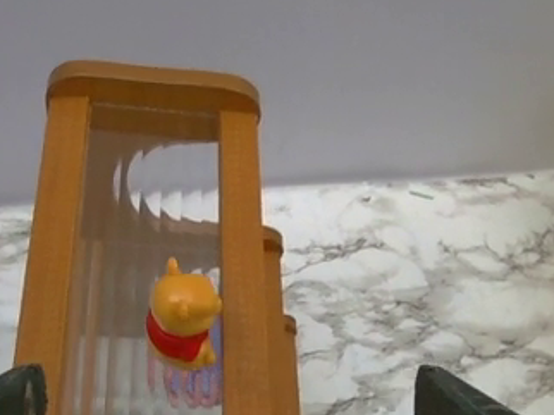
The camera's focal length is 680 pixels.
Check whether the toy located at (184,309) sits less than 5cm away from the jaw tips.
Nope.
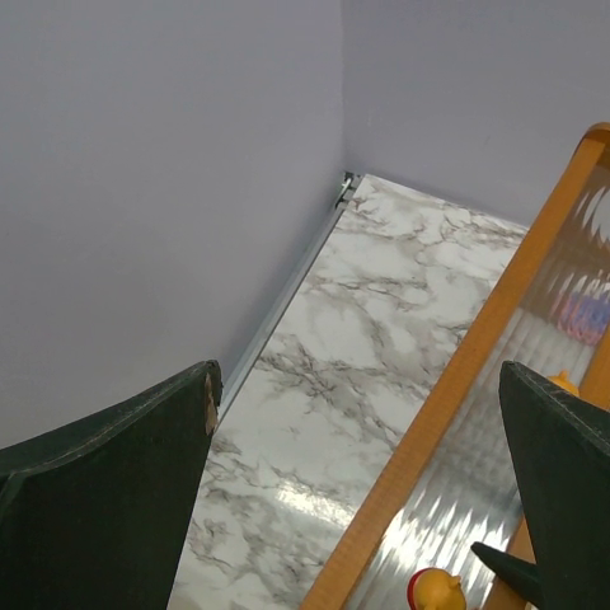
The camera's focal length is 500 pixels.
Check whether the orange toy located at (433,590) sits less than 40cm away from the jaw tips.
Yep.
